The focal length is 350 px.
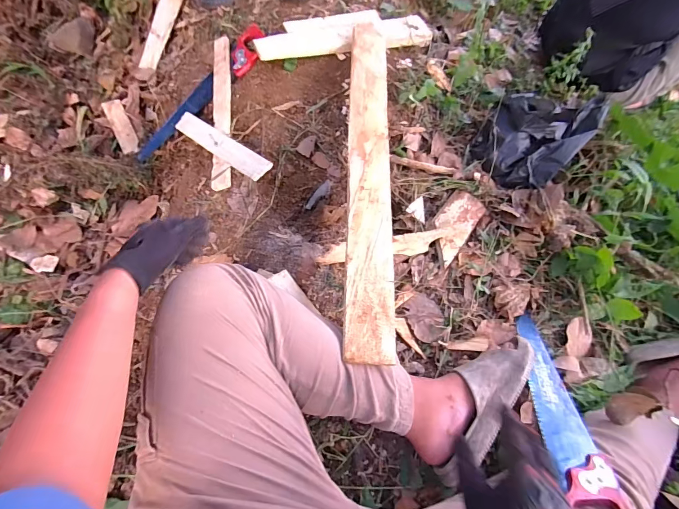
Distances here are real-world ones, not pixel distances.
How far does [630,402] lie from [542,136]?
62.3cm

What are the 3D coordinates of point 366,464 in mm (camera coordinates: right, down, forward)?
(45, 355, 592)

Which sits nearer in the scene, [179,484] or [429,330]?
[179,484]

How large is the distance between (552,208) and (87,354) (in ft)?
3.111

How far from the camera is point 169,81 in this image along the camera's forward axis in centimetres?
103.7

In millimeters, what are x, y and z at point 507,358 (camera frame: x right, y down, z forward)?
(301, 187, 629)

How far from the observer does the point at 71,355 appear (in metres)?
0.373

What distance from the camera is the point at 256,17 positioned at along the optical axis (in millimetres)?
1008

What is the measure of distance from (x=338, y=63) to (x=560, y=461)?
38.64 inches

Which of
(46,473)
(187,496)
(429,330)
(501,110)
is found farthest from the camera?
(501,110)

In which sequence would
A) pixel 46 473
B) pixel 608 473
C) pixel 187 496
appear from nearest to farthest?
pixel 46 473, pixel 187 496, pixel 608 473

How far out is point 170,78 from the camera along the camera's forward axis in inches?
41.14

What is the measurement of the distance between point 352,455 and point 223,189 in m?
0.590

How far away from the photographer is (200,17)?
3.523 feet

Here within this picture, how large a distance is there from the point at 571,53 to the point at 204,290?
1158mm

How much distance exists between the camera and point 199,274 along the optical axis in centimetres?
49.2

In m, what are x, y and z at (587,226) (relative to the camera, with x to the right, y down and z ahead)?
(0.600, -0.068, 0.851)

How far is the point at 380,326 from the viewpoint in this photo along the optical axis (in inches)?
22.96

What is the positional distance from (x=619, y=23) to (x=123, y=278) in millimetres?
1508

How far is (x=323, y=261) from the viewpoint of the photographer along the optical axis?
732 millimetres

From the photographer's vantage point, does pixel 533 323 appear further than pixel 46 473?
Yes

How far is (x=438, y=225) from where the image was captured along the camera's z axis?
0.810 metres

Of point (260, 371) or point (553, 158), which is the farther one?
point (553, 158)
